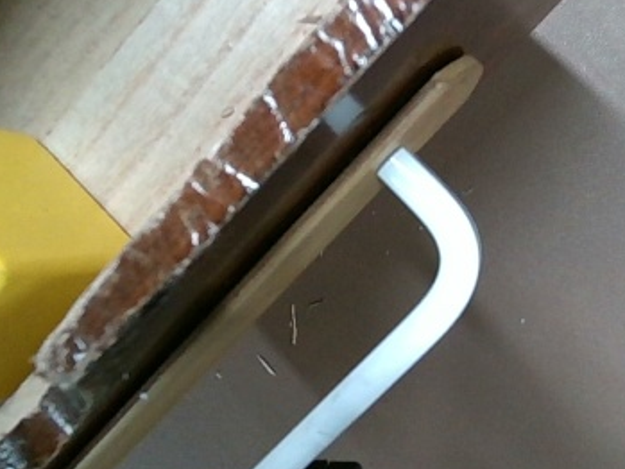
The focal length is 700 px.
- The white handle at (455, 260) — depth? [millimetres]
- Somewhere near 117 mm.
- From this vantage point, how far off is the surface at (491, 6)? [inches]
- Maybe 4.6 in.
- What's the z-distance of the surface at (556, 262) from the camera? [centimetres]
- About 26.7 cm from the camera.
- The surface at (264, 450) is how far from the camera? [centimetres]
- Somewhere near 30.8 cm.
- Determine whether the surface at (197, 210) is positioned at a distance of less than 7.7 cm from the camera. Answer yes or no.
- no
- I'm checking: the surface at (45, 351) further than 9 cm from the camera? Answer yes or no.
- yes
